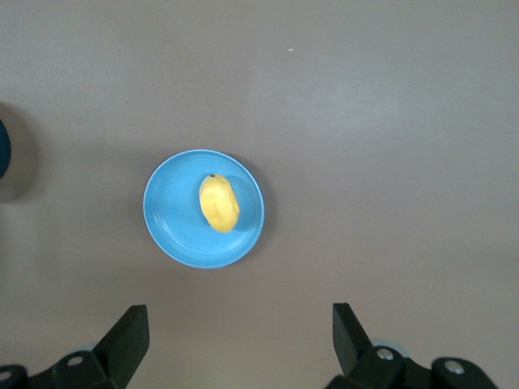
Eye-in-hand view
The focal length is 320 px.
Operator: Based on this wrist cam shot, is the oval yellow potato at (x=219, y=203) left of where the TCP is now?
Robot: yes
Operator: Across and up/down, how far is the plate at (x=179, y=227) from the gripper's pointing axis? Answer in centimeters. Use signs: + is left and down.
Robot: [12.4, 3.6]
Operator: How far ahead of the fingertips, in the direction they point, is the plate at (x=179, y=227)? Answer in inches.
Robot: 14.5
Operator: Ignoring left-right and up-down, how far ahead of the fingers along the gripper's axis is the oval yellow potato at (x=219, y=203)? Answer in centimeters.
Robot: 29.6
